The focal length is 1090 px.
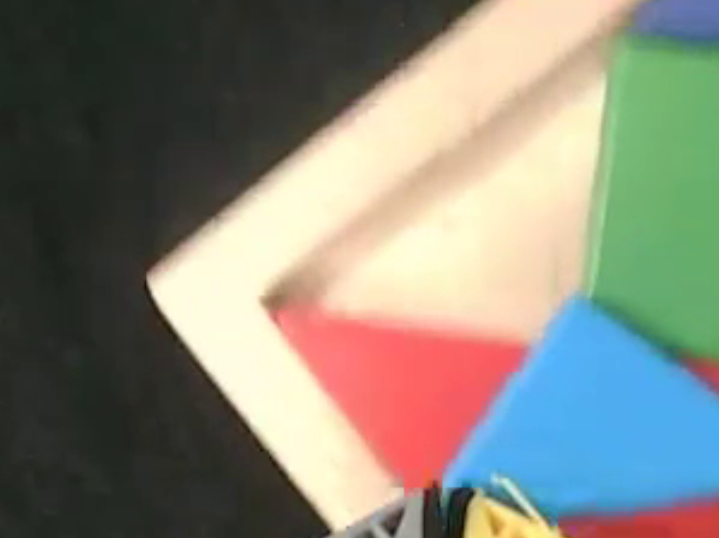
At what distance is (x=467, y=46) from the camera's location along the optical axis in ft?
0.444

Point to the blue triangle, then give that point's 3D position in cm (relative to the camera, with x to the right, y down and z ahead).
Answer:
(621, 426), at (3.0, 1.8, 12.4)

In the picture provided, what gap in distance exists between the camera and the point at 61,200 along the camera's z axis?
147 millimetres

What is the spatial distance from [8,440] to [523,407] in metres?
0.068

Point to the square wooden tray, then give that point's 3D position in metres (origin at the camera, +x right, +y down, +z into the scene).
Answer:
[212,306], at (-0.018, 0.005, 0.138)

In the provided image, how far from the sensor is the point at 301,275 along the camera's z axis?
13.7 cm

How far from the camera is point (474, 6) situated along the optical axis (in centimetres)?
13.9

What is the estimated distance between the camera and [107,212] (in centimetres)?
14.6

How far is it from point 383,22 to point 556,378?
0.050 metres

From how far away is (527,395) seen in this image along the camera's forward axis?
0.415ft

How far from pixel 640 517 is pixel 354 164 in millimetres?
56

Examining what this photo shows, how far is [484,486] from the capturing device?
0.127m

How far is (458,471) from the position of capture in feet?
0.421

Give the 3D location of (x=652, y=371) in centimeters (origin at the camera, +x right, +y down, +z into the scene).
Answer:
(3.4, 1.2, 12.4)

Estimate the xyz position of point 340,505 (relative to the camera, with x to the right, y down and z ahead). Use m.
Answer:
(-0.002, 0.029, 0.135)

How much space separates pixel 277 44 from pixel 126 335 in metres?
0.042
